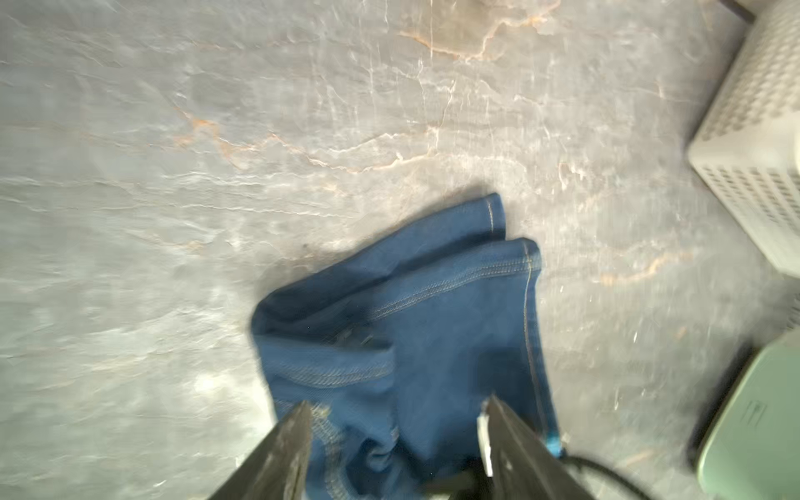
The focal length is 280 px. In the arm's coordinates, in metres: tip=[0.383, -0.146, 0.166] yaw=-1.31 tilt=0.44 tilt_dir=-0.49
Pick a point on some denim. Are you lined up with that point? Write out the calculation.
Denim: at (404, 334)
Going straight down, the gripper lands at: (344, 287)
Offset right in the image ≈ 0.053 m
Offset up in the image ≈ -0.046 m
Image right, in the arm's axes = (cos(yaw), sin(yaw)) = (cos(-1.31), sin(-1.31)) = (0.258, -0.966)
Image up, in the arm's axes = (-sin(yaw), cos(yaw)) = (0.966, 0.258)
Move = offset right × image right + offset up × image up = 0.053 × (0.258, -0.966) + (-0.046) × (0.966, 0.258) = (-0.031, -0.063) m
New position = tip + move = (0.383, -0.146) + (-0.031, -0.063) = (0.352, -0.209) m
Length of the move = √((-0.031)² + (-0.063)²) = 0.070 m
Lined up (within 0.02 m)? 0.070 ≥ 0.02, so no
